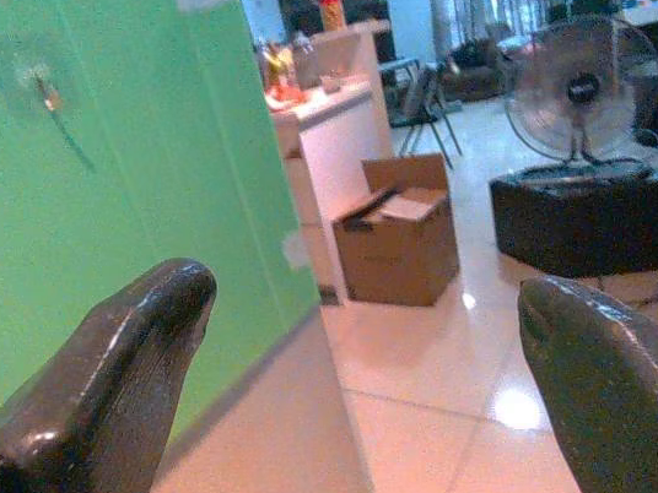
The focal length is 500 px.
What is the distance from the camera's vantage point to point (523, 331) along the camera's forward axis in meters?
0.102

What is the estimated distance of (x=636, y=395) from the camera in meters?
0.070

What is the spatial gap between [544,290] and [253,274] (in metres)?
0.440

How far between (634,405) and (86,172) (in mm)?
381

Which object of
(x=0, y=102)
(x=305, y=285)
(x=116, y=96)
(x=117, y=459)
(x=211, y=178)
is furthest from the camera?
(x=305, y=285)

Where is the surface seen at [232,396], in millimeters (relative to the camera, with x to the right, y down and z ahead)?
(-97, 152, 503)

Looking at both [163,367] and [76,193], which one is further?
[76,193]

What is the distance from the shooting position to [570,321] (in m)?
0.086

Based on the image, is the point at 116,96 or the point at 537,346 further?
the point at 116,96

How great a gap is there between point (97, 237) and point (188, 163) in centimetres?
10.9

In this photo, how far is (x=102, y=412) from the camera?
0.062 meters

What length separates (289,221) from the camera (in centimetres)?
56.5

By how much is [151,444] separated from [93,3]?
0.393m

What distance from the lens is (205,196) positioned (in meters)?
0.466

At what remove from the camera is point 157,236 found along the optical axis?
42.2 centimetres

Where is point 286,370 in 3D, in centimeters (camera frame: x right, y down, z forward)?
(-4.9, 14.2, 57.0)

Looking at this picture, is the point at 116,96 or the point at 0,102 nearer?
the point at 0,102

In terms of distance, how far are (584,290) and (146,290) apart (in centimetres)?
7.9

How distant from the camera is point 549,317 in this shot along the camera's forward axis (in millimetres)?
92

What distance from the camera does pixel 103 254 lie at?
38.2cm

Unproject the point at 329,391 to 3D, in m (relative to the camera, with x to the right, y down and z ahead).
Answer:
(0.000, 0.187, 0.642)

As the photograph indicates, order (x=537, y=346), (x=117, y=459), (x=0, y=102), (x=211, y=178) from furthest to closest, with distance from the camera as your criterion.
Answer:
(x=211, y=178) → (x=0, y=102) → (x=537, y=346) → (x=117, y=459)

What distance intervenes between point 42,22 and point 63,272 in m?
0.175
